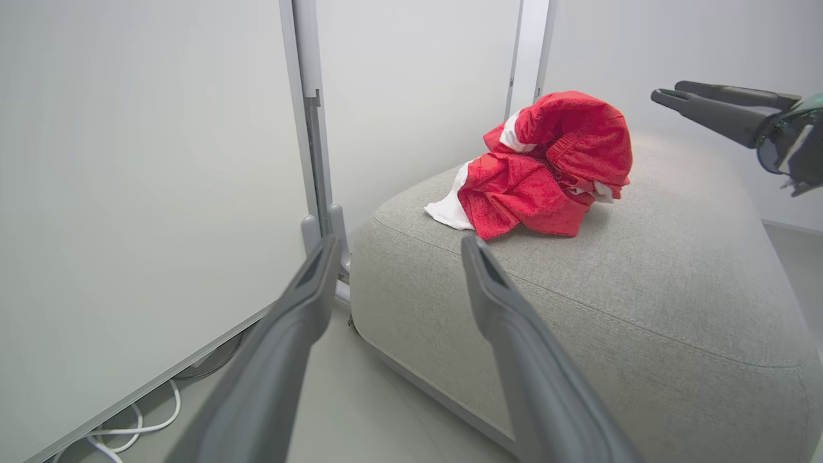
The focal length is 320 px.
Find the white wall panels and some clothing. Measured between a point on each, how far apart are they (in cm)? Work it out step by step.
White wall panels: at (128, 193), depth ≈ 42.7 cm
Clothing: at (547, 167), depth ≈ 38.8 cm
Gap in the image plane ≈ 56.4 cm
Depth gap = 42.7 - 38.8 = 3.9 cm
Straight-line distance = √(gap in the image plane² + depth gap²) = √(56.4² + 3.9²) = 56.5 cm
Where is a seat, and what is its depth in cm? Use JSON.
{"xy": [610, 289], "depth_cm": 31.6}
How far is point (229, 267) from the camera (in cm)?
58.1
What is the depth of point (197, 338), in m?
0.56
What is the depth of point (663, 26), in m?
0.98
